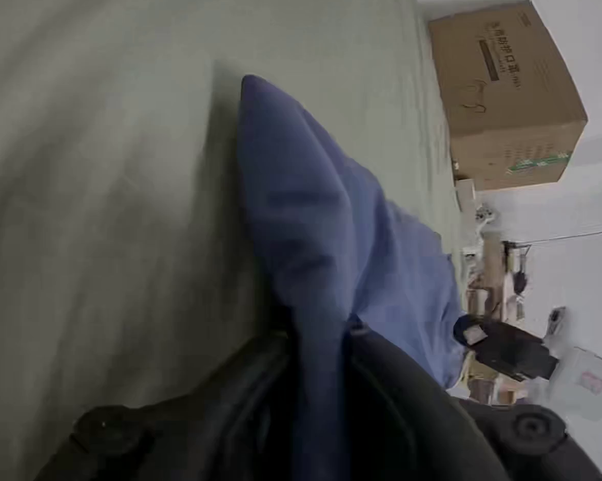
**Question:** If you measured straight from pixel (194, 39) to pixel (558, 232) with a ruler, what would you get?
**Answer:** 351.1 cm

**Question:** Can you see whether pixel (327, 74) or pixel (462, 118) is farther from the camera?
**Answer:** Pixel (462, 118)

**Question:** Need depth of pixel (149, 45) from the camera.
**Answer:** 6.1 cm

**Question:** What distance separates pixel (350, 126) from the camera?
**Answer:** 17.1 cm

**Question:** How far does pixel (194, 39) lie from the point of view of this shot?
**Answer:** 7.4 cm

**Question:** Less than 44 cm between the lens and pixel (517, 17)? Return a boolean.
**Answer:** False

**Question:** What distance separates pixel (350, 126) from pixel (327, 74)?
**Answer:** 3.7 cm

